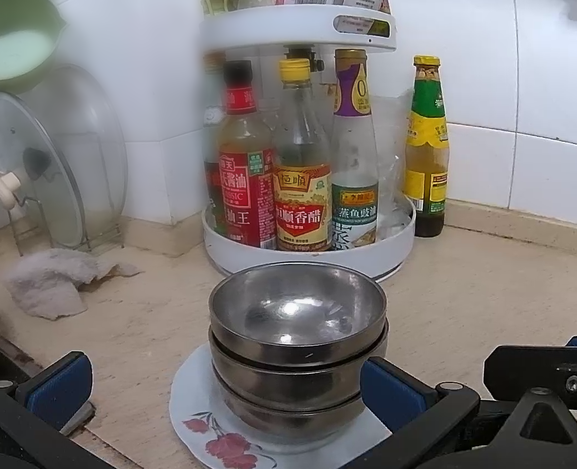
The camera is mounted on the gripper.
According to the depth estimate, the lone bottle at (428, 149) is 556 millimetres from the camera.
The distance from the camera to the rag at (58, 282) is 460 millimetres.
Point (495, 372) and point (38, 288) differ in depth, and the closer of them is point (495, 372).
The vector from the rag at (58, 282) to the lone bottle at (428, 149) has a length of 524 millimetres.
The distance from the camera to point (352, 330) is 257 millimetres.
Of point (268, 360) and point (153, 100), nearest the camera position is point (268, 360).
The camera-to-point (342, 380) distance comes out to 227 millimetres.
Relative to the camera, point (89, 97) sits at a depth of 504 millimetres.
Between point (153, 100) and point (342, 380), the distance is 445 millimetres.
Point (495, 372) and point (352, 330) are 138 millimetres apart.
